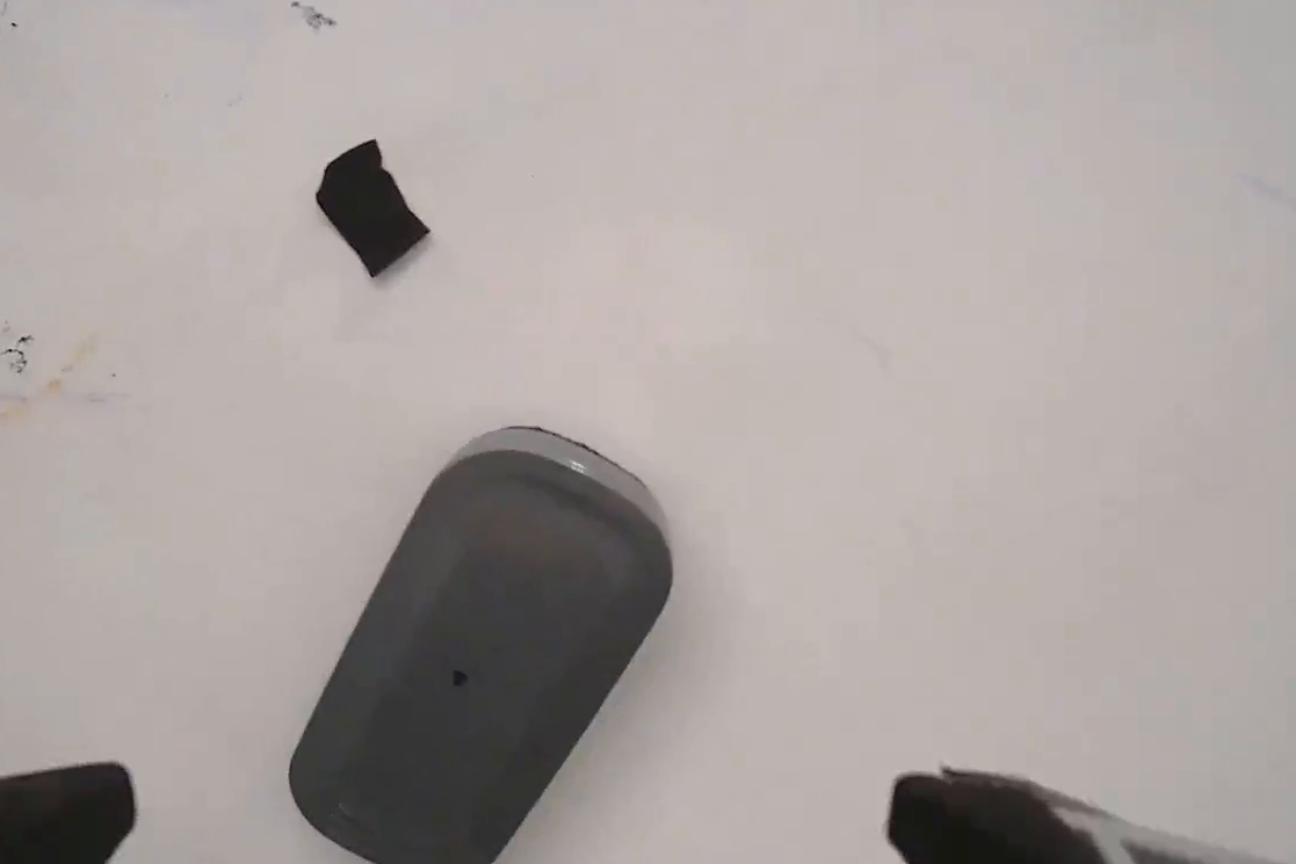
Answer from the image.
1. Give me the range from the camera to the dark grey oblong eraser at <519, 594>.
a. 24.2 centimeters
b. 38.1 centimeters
a.
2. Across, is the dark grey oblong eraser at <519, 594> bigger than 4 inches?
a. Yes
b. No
b.
